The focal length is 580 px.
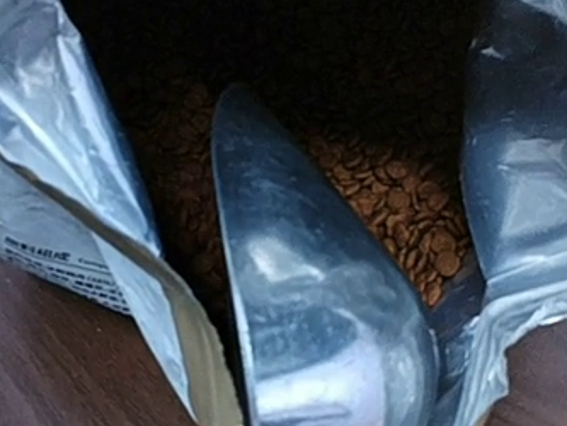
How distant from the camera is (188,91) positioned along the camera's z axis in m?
0.234

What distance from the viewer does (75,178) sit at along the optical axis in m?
0.097

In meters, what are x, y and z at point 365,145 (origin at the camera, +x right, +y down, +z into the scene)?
(0.031, -0.025, 0.216)

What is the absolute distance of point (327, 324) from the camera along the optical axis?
0.088m

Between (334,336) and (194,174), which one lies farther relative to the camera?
(194,174)

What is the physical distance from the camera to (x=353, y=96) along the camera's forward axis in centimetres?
22.7

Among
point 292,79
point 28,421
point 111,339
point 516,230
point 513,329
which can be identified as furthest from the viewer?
point 292,79

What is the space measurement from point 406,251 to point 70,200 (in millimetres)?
117

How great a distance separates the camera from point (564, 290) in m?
0.088

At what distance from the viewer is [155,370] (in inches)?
7.53

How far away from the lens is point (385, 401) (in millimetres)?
84

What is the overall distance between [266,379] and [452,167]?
140 millimetres

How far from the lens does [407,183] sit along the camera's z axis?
7.87 inches

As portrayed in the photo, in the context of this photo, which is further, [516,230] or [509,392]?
[509,392]

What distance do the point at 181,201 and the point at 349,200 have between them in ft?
0.198

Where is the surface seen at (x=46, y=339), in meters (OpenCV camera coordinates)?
(-0.089, 0.047, 0.201)

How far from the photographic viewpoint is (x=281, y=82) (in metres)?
0.236

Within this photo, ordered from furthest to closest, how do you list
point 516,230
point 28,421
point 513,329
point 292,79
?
point 292,79 → point 28,421 → point 516,230 → point 513,329

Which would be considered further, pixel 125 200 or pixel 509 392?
pixel 509 392

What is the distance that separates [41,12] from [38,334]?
0.145 m

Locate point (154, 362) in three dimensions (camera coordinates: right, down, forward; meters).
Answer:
(-0.045, 0.052, 0.194)

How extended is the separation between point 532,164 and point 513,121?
0.018 meters

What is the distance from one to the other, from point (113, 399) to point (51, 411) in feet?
0.072
